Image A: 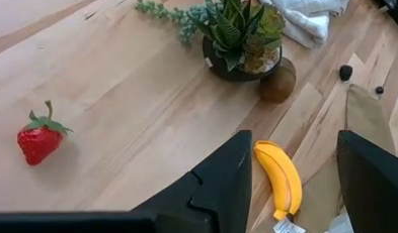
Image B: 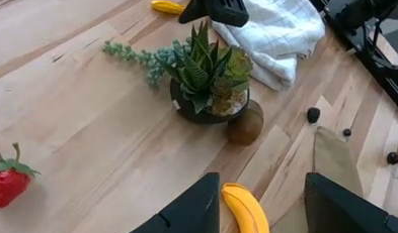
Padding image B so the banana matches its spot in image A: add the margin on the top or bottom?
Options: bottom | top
bottom
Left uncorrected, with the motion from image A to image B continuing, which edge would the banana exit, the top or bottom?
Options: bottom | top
bottom
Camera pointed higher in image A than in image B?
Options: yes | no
no
